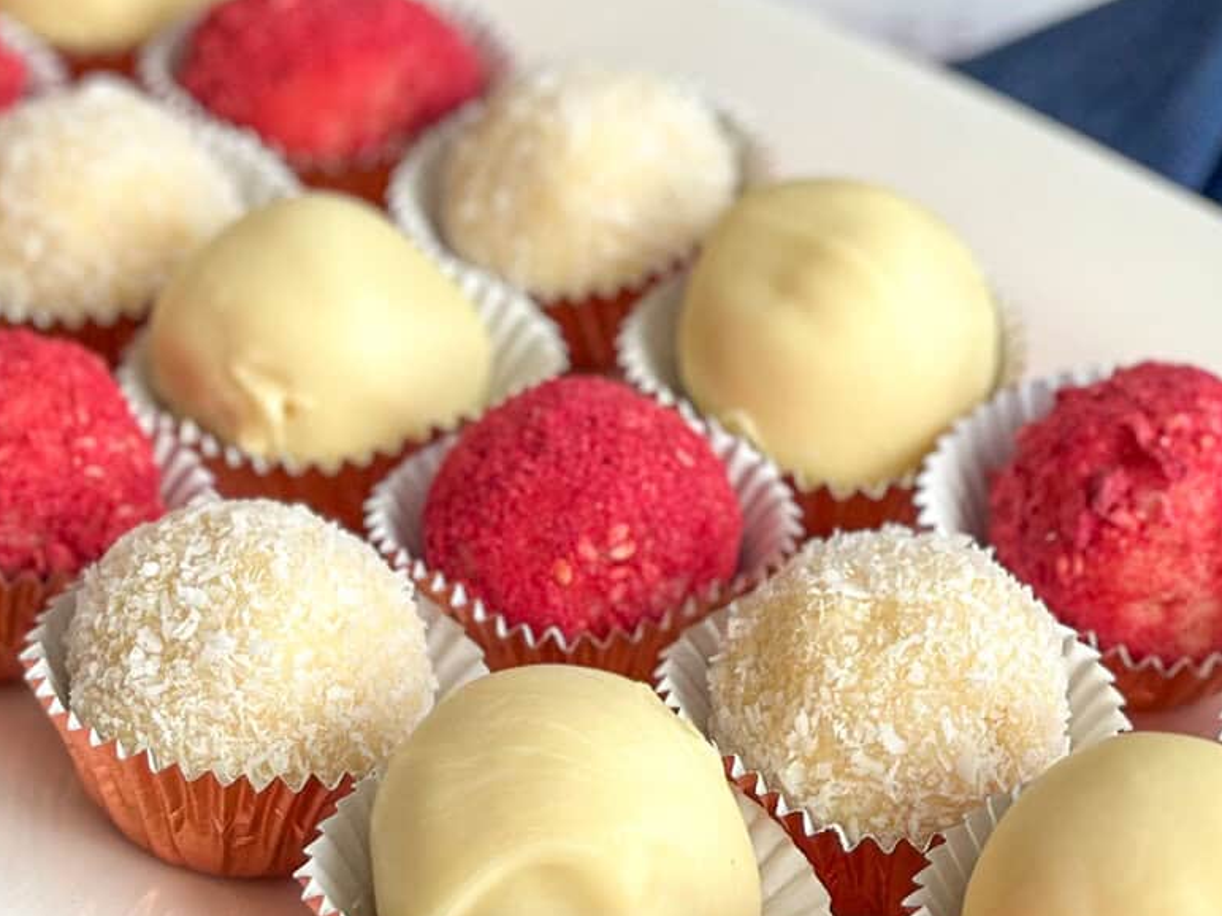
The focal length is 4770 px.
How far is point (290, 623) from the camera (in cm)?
40.9
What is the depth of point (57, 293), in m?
0.472
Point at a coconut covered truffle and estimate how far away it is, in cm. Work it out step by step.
Position in the image: (249, 647)
Opposite edges: (75, 620), (433, 672)
Size in pixels = √((433 − 75)² + (672 − 620)²) = 362 px
Physical size ≈ 3.1 cm
Depth = focal length × physical size ÷ size in pixels = 4770 × 3.1 ÷ 362 = 40.8 cm
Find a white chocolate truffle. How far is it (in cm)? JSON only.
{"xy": [1175, 907], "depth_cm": 37.7}
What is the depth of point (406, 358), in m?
0.453
